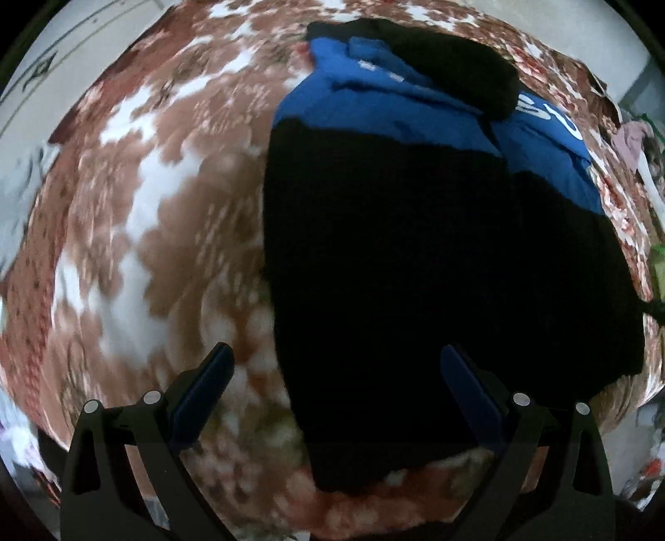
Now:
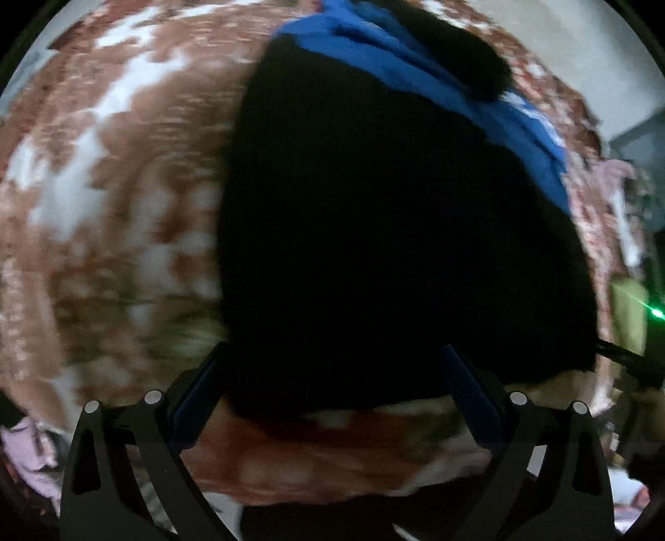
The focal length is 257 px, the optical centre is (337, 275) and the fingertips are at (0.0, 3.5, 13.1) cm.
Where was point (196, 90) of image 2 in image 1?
[217, 198]
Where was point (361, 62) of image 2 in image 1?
[371, 124]
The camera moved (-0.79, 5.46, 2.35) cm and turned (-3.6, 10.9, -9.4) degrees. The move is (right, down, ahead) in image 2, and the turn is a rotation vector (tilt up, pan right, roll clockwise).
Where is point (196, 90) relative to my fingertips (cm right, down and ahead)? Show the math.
In image 1: (217, 198)
Lens distortion: too large to triangulate
Estimated depth ~ 14.1 cm
Right of the camera ~ -11.2 cm
Down from the camera ~ -14.7 cm
Offset = (right, down, depth) - fingertips = (-11.2, -14.7, 14.1) - (0.0, 3.5, 13.1) = (-11.2, -18.2, 1.0) cm
Between the fingers? no
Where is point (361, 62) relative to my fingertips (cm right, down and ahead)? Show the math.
In image 1: (371, 124)
Lens distortion: too large to triangulate
Estimated depth ~ 19.4 cm
Right of the camera ~ 2.5 cm
Down from the camera ~ -21.7 cm
Offset = (right, down, depth) - fingertips = (2.5, -21.7, 19.4) - (0.0, 3.5, 13.1) = (2.5, -25.2, 6.3) cm
Between the fingers? no
